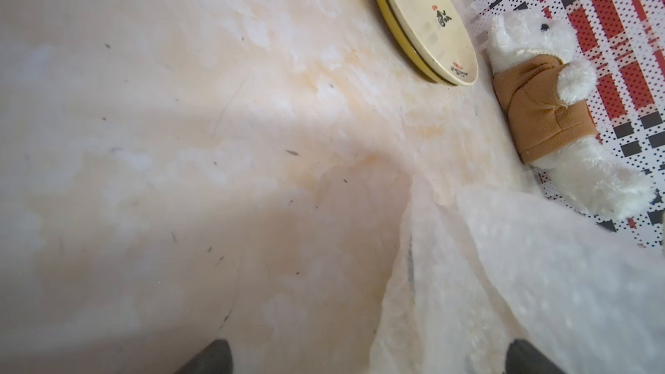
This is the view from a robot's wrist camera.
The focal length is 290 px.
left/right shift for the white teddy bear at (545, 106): 24 cm to the right
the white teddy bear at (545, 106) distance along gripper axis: 32 cm
